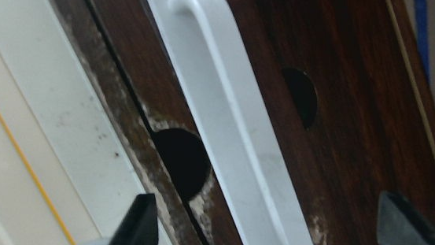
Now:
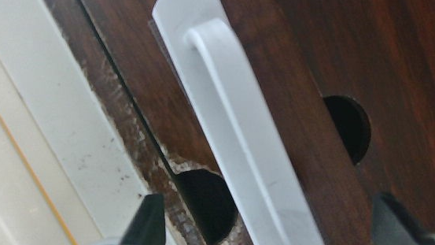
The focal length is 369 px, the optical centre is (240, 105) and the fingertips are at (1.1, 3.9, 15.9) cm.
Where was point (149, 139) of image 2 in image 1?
[129, 98]
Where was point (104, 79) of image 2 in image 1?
[88, 35]
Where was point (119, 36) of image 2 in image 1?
out of view
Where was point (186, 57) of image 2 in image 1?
[168, 20]
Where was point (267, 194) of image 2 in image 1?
[249, 140]
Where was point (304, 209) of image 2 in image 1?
[279, 154]
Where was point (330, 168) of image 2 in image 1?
[287, 131]
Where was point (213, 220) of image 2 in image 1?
[188, 176]
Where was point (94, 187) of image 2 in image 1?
[71, 144]
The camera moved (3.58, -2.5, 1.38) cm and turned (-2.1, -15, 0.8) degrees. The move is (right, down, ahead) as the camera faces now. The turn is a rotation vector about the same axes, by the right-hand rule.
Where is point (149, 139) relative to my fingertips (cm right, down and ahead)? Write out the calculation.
Same point in image 1: (129, 98)
Lens distortion: small
Without the rotation = (129, 98) rotated by (2.1, 15, -0.8) degrees = (229, 86)
Parallax in x = 229 - 149 = 80 px
Pixels from centre = 229 - 240 = -11 px
Depth = (focal length · move right - pixels from centre · move ahead) / parallax = (369 · 3.58 - (-11) · 1.38) / 80 = (1321.02 - (-15.18)) / 80 = 1336.2 / 80 = 16.7 cm
Right of the camera = (x - centre x) · depth / focal length = (149 - 240) · 16.7 / 369 = -4.1 cm
Down from the camera = (y - centre y) · depth / focal length = (139 - 105) · 16.7 / 369 = 1.5 cm
From the fingertips = (right, down, depth) - fingertips = (-4.1, 1.5, 16.7) - (1.1, 3.9, 15.9) = (-5.2, -2.4, 0.8) cm
Between the fingers? no
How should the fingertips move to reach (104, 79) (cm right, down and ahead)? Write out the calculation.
Same point in image 1: (88, 35)
Lens distortion: small
Without the rotation = (88, 35) rotated by (2.1, 15, -0.8) degrees = (191, 27)
Parallax in x = 191 - 104 = 87 px
Pixels from centre = 191 - 240 = -49 px
Depth = (focal length · move right - pixels from centre · move ahead) / parallax = (369 · 3.58 - (-49) · 1.38) / 87 = (1321.02 - (-67.62)) / 87 = 1388.64 / 87 = 16.0 cm
Right of the camera = (x - centre x) · depth / focal length = (104 - 240) · 16.0 / 369 = -5.9 cm
Down from the camera = (y - centre y) · depth / focal length = (79 - 105) · 16.0 / 369 = -1.1 cm
From the fingertips = (right, down, depth) - fingertips = (-5.9, -1.1, 16.0) - (1.1, 3.9, 15.9) = (-7.0, -5.0, 0.1) cm
Between the fingers? no
